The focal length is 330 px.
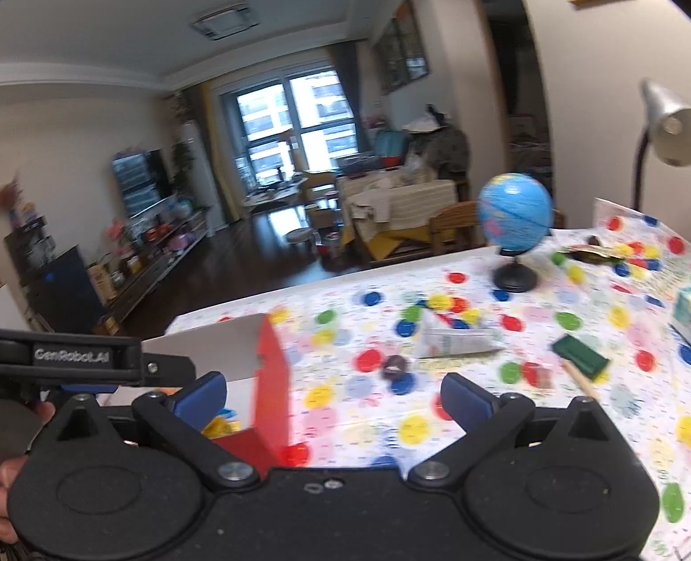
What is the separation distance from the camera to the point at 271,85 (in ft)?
14.273

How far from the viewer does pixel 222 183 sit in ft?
15.127

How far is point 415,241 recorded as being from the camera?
2.262 metres

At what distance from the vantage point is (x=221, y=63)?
3.598 meters

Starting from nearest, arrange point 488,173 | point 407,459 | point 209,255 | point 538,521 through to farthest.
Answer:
point 538,521
point 407,459
point 488,173
point 209,255

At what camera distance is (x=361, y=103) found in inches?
172.38

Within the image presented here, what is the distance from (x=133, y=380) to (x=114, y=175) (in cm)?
376.0

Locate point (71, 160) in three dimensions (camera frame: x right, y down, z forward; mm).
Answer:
(-2510, -1166, 2156)

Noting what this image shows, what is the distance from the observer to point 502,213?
0.495m

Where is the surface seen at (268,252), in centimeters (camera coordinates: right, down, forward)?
(-78.0, -29.3, 334.4)

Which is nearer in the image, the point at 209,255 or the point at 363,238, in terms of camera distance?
the point at 363,238

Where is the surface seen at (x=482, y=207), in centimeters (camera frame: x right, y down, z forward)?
(23.8, -12.8, 53.8)

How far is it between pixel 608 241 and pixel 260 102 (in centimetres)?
504.6

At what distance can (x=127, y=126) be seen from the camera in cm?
303.7

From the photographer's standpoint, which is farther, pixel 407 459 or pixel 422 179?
pixel 422 179

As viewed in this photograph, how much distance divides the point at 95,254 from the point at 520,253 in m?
3.226

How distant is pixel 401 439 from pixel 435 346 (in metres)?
0.152

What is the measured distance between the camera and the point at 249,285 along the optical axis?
2741 mm

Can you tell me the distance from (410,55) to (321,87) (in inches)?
93.89

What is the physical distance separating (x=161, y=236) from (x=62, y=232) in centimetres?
129.4

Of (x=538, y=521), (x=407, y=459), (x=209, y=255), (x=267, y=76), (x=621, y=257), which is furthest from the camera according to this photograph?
(x=267, y=76)

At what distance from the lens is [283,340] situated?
58.1cm
